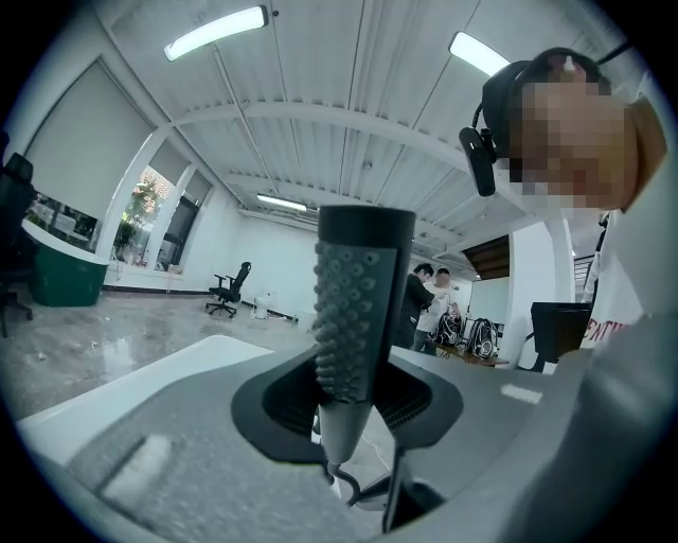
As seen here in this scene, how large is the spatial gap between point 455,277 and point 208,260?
262.42 inches

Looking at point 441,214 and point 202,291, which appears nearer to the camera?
point 441,214

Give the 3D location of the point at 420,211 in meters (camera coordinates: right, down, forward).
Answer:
(1.571, -1.096, 2.898)

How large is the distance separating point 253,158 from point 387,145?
2377 millimetres

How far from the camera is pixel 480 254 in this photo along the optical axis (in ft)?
9.93

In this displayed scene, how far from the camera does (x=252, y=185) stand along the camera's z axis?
3.00 m

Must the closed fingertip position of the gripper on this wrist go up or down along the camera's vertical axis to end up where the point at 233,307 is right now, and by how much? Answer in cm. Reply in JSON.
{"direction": "down", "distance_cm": 92.5}

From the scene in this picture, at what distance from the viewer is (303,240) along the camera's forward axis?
4342 mm

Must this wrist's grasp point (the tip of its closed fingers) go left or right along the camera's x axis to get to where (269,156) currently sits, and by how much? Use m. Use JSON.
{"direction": "left", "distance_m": 1.258}

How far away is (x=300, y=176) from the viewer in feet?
9.15

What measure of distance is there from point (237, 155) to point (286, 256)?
8.772ft

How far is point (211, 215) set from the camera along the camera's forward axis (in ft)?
10.34

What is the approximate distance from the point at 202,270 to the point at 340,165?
393.2 cm

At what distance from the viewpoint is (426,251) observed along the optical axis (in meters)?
4.16

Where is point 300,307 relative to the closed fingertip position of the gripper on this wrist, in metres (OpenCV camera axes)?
(-1.083, 1.017, 3.980)

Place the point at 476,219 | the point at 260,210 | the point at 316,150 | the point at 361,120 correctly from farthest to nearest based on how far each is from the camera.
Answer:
the point at 260,210, the point at 476,219, the point at 316,150, the point at 361,120

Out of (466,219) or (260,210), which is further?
(260,210)

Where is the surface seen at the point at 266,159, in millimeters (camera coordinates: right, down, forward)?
(-1352, -1945, 2429)

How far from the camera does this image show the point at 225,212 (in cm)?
357.1

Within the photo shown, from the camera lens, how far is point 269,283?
162.35 inches

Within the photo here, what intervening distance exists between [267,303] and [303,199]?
264.5 centimetres

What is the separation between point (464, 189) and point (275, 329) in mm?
4165

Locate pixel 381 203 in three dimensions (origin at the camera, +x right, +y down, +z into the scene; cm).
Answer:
(81.8, -127.2, 301.9)

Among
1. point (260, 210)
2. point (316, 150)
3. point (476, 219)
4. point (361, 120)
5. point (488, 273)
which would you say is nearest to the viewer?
point (361, 120)

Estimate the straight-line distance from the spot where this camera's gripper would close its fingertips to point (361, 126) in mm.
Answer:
1947

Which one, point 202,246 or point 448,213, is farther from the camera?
point 202,246

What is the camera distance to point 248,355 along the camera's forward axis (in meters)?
0.88
